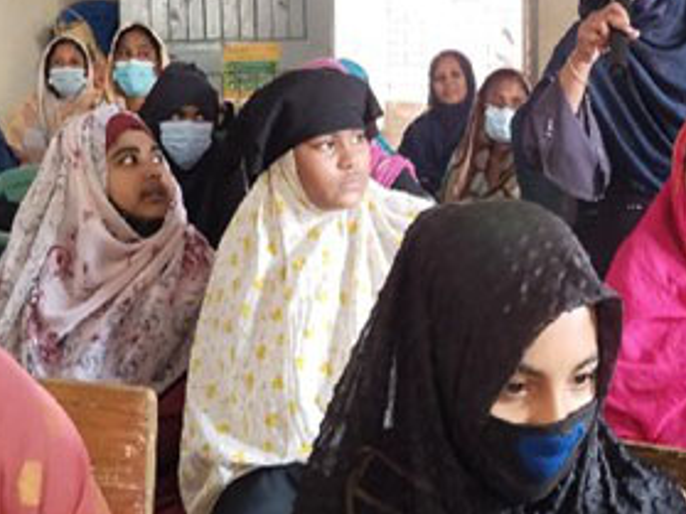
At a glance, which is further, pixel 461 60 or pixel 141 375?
pixel 461 60

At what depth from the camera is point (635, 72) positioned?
2919 mm

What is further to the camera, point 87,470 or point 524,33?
point 524,33

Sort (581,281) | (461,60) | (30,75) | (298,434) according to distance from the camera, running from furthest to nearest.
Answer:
(30,75) > (461,60) > (298,434) > (581,281)

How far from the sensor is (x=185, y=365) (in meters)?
2.68

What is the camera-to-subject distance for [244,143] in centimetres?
249

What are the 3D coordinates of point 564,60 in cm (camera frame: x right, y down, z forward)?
(49, -44, 290)

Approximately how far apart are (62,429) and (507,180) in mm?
3201

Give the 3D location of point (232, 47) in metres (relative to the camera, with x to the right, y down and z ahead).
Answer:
(-0.58, -1.10, 7.05)

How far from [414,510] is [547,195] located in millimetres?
1568

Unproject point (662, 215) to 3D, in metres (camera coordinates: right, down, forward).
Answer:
(0.59, -0.08, 2.42)

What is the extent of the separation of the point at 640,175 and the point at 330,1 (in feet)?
14.4

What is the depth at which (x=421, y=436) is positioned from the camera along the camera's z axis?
4.77ft

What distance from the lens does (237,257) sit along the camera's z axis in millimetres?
2396

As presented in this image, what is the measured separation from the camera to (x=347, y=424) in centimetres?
150

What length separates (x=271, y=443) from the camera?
2.26m

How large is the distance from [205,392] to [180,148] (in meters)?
1.28

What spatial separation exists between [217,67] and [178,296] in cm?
449

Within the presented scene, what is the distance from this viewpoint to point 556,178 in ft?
9.16

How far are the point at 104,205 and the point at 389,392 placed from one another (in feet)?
4.71

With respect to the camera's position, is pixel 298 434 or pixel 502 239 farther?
pixel 298 434

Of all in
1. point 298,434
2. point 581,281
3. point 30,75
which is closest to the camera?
point 581,281

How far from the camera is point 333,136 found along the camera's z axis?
2434 millimetres
